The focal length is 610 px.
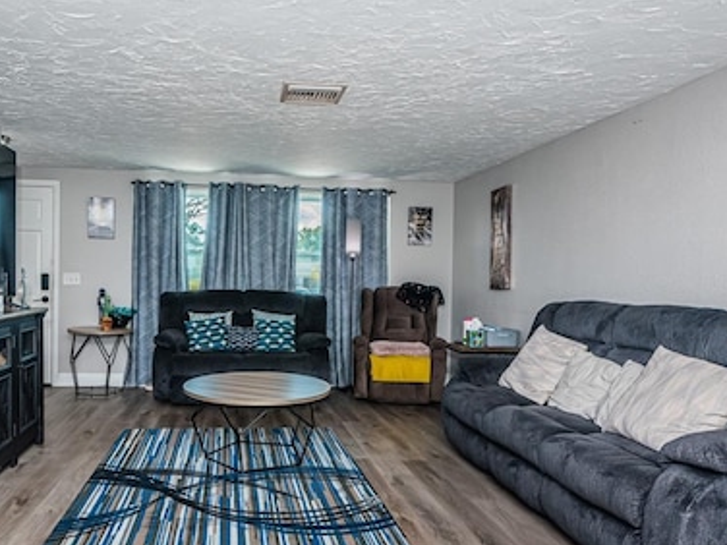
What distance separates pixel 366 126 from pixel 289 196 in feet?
7.27

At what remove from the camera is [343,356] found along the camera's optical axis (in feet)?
21.7

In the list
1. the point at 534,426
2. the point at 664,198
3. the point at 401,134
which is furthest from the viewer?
the point at 401,134

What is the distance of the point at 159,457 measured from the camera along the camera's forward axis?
3841 millimetres

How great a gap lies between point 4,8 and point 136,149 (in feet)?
9.20

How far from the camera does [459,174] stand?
21.4ft

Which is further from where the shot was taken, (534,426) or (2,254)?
(2,254)

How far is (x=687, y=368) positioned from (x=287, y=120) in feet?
9.26

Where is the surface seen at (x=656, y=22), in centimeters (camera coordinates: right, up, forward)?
(123, 106, 275)

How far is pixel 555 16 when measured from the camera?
265 cm

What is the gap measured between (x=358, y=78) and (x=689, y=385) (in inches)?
87.2

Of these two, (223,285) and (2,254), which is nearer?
(2,254)

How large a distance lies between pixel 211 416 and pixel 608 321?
315 cm

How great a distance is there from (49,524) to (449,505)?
6.65ft

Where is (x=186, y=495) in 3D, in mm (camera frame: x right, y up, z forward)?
(-967, -1215, 3204)

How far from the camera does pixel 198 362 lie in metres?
5.34

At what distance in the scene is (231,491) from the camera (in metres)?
3.29

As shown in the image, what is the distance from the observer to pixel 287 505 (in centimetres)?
315

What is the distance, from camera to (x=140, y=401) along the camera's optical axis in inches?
218

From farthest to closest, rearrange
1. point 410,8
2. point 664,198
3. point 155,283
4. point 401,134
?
point 155,283, point 401,134, point 664,198, point 410,8

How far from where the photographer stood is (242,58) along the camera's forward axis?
304 centimetres

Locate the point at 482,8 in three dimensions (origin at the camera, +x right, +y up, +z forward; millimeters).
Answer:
(473, 1076, 2558)

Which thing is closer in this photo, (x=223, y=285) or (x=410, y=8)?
(x=410, y=8)
